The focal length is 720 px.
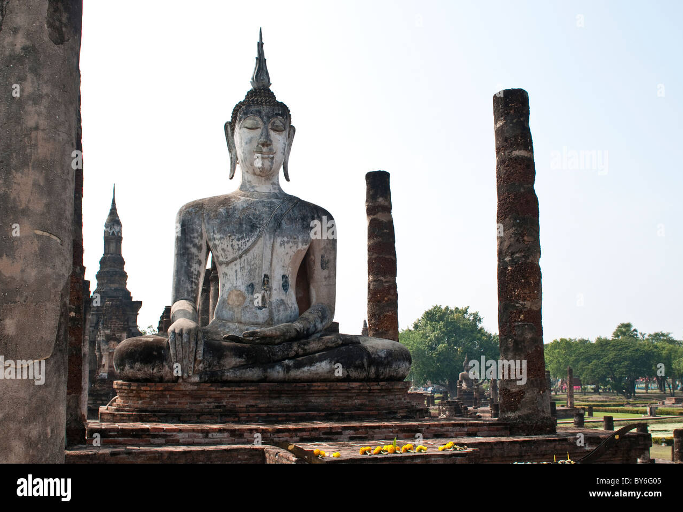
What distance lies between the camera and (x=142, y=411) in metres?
7.72

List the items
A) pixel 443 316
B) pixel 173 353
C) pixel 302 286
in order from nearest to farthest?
pixel 173 353, pixel 302 286, pixel 443 316

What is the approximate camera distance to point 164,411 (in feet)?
25.4

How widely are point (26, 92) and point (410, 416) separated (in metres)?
5.97

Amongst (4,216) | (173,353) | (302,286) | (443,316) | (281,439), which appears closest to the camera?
(4,216)

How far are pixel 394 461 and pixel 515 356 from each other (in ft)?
12.9

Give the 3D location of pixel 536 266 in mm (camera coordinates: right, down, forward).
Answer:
(2447, 135, 9102)

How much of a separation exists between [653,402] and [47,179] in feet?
185

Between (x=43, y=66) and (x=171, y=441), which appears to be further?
(x=171, y=441)

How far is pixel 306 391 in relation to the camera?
837cm

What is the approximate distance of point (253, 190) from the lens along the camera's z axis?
982 centimetres

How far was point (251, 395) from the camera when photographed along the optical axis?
321 inches

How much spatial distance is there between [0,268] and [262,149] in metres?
6.08

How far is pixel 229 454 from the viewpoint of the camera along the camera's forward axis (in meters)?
6.08

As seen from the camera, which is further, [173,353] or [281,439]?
[173,353]

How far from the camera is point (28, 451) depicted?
3758 millimetres

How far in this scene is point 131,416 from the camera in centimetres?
761

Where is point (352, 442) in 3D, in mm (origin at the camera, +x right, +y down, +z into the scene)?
(105, 1742, 6735)

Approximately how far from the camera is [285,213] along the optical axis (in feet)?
31.2

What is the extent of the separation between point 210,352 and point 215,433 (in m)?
1.54

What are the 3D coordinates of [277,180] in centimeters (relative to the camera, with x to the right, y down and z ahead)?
(-89, -105, 1004)

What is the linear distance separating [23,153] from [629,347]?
70161mm

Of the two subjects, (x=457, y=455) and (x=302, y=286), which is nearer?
(x=457, y=455)
